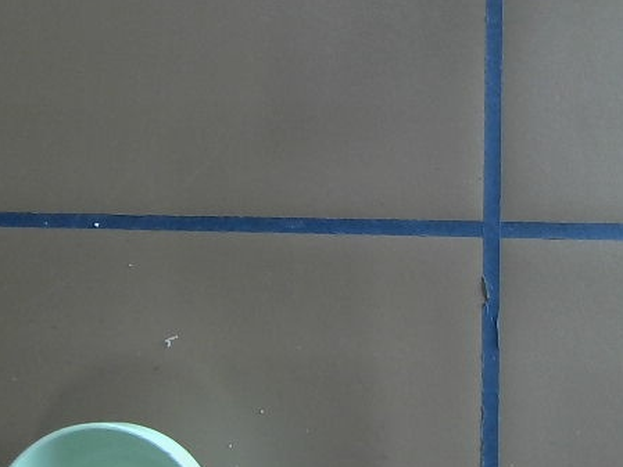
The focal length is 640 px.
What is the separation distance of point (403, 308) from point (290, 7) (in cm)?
20.5

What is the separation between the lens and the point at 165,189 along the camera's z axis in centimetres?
41.8

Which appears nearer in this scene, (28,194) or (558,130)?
(558,130)

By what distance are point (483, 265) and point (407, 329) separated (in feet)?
0.198

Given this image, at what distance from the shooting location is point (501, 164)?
38.7 centimetres

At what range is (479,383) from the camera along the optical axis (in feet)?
1.264

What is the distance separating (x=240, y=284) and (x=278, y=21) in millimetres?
171

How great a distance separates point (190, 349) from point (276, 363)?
5.6 centimetres

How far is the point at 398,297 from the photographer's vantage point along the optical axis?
1.292ft

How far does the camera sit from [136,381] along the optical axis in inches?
16.41

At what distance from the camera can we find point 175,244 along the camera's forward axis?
416 millimetres

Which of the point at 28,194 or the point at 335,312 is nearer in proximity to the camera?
the point at 335,312

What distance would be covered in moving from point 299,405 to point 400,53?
22.8 centimetres

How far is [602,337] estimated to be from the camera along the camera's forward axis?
376 mm

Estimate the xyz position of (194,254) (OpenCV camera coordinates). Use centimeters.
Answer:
(-7.4, 1.3, 41.4)

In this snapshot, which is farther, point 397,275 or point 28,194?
point 28,194

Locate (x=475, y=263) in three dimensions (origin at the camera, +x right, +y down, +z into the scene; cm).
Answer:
(9.9, 1.8, 38.8)

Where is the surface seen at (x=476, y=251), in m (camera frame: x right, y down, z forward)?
(0.100, 0.011, 0.388)

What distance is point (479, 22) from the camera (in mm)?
391

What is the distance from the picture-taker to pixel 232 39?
0.414 meters

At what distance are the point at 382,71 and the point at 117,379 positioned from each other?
25.9 centimetres
